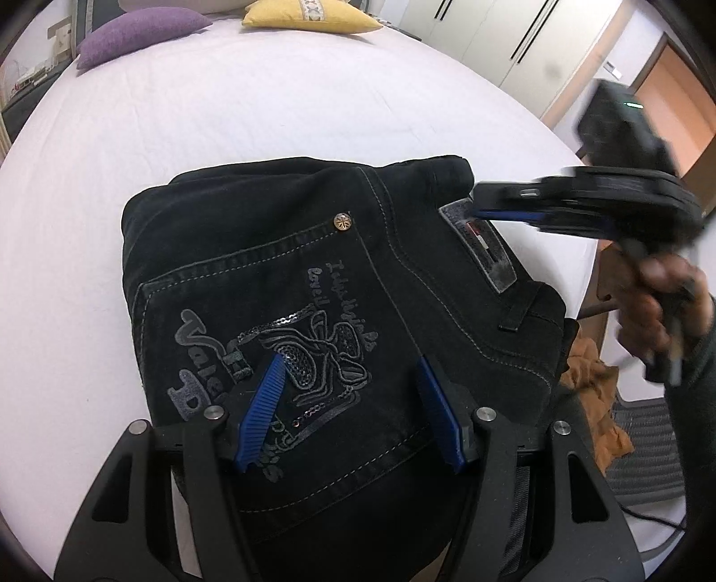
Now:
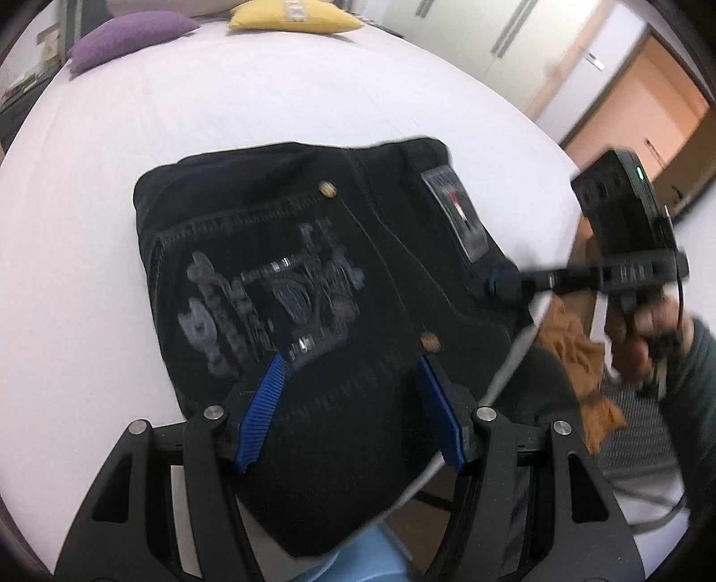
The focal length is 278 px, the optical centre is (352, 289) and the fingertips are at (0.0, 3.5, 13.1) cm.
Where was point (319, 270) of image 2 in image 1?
[325, 328]
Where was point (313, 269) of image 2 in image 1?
[319, 324]
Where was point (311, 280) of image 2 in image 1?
[316, 341]
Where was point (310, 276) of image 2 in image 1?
[316, 336]
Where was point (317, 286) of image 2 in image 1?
[324, 350]
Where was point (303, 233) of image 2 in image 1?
[311, 279]
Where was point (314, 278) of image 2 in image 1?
[320, 339]
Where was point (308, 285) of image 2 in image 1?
[313, 347]
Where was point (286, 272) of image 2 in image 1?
[288, 328]
